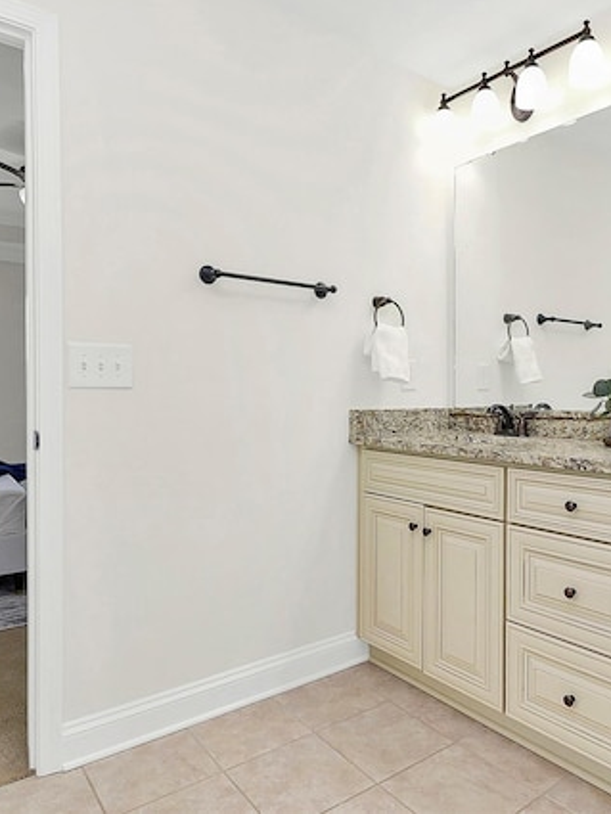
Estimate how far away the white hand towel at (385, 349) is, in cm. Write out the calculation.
Endpoints: (387, 323), (387, 380)
Actual size ~ 21.5 cm
Size in pixels = 380 - 323 = 57 px
Focal length ~ 600 px
Depth = focal length * actual size / size in pixels = 600 * 21.5 / 57 = 226.3 cm
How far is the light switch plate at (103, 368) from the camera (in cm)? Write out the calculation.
Endpoints: (65, 365), (133, 365)
Actual size ~ 19.2 cm
Size in pixels = 133 - 65 = 68 px
Depth = focal length * actual size / size in pixels = 600 * 19.2 / 68 = 169.4 cm
